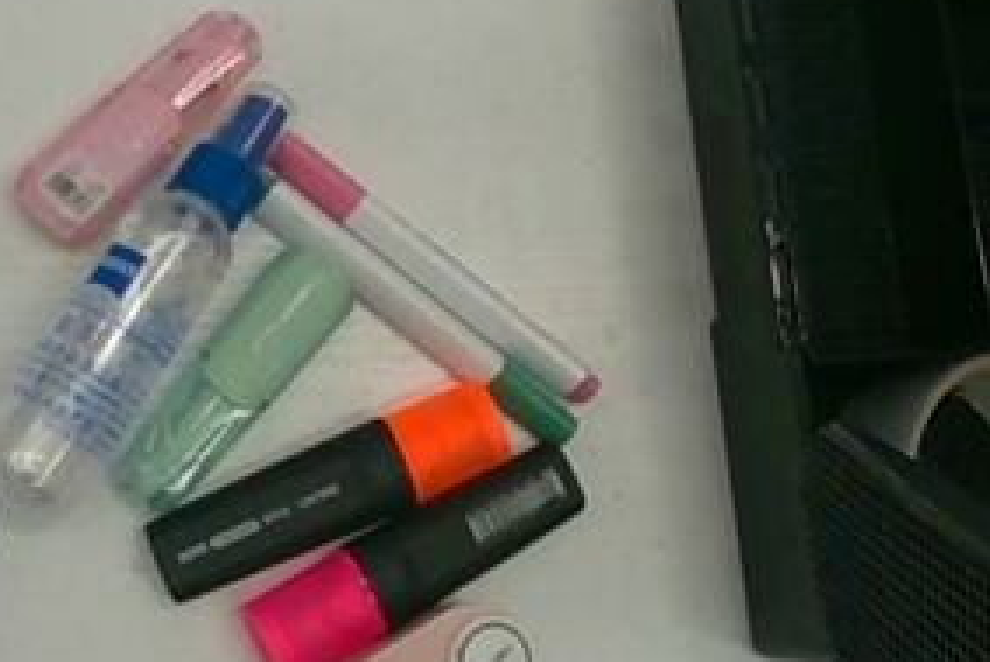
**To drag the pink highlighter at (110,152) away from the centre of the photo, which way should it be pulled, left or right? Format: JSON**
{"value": "left"}

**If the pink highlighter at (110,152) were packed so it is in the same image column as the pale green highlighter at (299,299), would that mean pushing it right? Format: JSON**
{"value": "yes"}

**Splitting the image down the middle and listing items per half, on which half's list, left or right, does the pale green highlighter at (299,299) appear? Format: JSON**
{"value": "left"}

